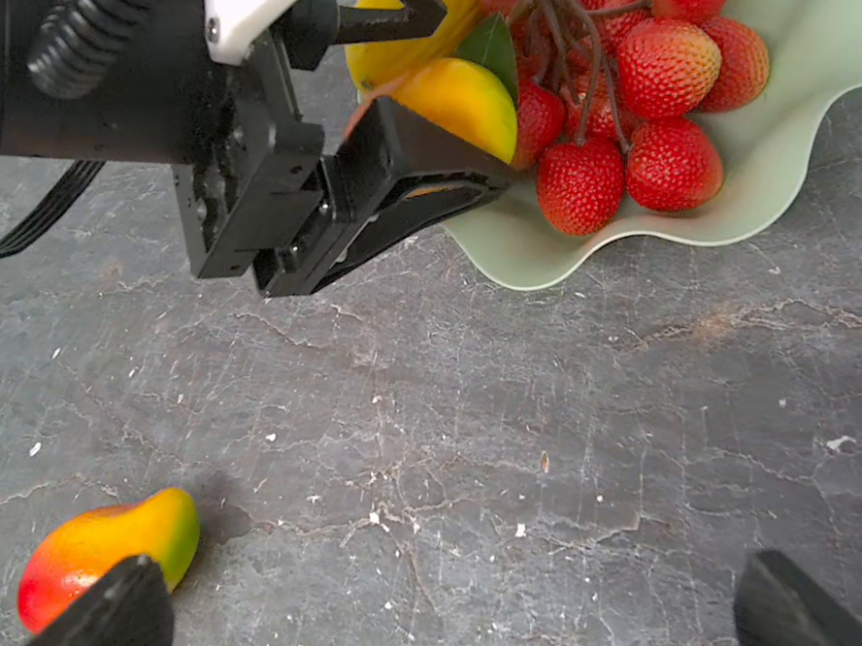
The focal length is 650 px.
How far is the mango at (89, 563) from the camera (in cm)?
27.0
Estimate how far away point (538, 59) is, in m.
0.27
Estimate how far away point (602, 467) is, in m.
0.25
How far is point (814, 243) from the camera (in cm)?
25.8
